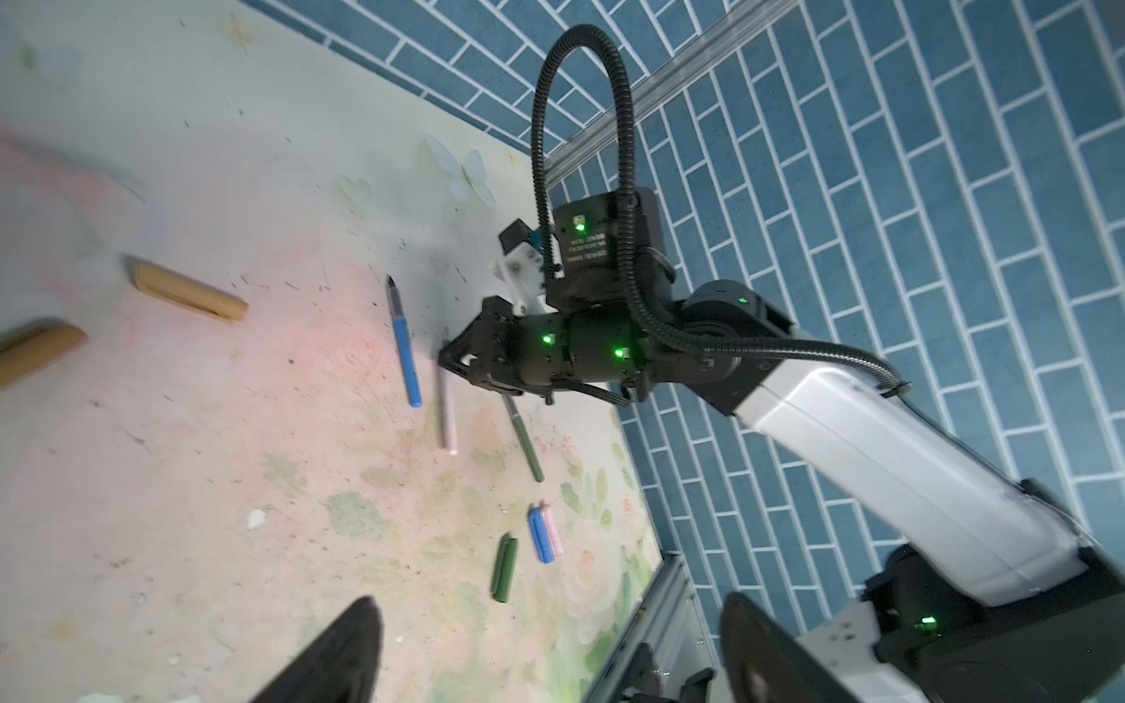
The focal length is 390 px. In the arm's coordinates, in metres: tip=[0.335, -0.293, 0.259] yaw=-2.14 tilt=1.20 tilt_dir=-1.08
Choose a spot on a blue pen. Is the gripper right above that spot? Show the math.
Blue pen: at (396, 301)
Spot straight below the gripper: (209, 613)
Offset right in the image ≈ 0.066 m
Offset up in the image ≈ 0.245 m
Image right, in the arm's axes = (cos(yaw), sin(yaw)) = (cos(-2.14), sin(-2.14)) = (-0.539, -0.842)
Image up, in the arm's axes = (-sin(yaw), cos(yaw)) = (0.842, -0.539)
Move = offset right × image right + offset up × image up = 0.066 × (-0.539, -0.842) + 0.245 × (0.842, -0.539) = (0.171, -0.188) m
Target = tip + move = (0.335, -0.293) + (0.171, -0.188) = (0.506, -0.481) m
Distance to move = √(0.171² + (-0.188)²) = 0.254 m
Lined up (within 0.02 m)? 0.254 ≥ 0.02, so no
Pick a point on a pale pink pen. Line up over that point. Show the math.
Pale pink pen: at (545, 508)
Spot straight below the gripper: (209, 613)
Offset right in the image ≈ 0.296 m
Offset up in the image ≈ 0.098 m
Image right, in the arm's axes = (cos(yaw), sin(yaw)) = (cos(-2.14), sin(-2.14)) = (-0.539, -0.842)
Image up, in the arm's axes = (-sin(yaw), cos(yaw)) = (0.842, -0.539)
Move = offset right × image right + offset up × image up = 0.296 × (-0.539, -0.842) + 0.098 × (0.842, -0.539) = (-0.077, -0.302) m
Target = tip + move = (0.335, -0.293) + (-0.077, -0.302) = (0.258, -0.595) m
Distance to move = √((-0.077)² + (-0.302)²) = 0.312 m
Lined up already (within 0.02 m)? 0.312 ≥ 0.02, so no
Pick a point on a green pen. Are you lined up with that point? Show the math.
Green pen: at (513, 411)
Spot straight below the gripper: (209, 613)
Offset right in the image ≈ 0.236 m
Offset up in the image ≈ 0.196 m
Image right, in the arm's axes = (cos(yaw), sin(yaw)) = (cos(-2.14), sin(-2.14)) = (-0.539, -0.842)
Image up, in the arm's axes = (-sin(yaw), cos(yaw)) = (0.842, -0.539)
Move = offset right × image right + offset up × image up = 0.236 × (-0.539, -0.842) + 0.196 × (0.842, -0.539) = (0.038, -0.304) m
Target = tip + move = (0.335, -0.293) + (0.038, -0.304) = (0.373, -0.597) m
Distance to move = √(0.038² + (-0.304)²) = 0.306 m
Lined up (within 0.02 m)? 0.306 ≥ 0.02, so no
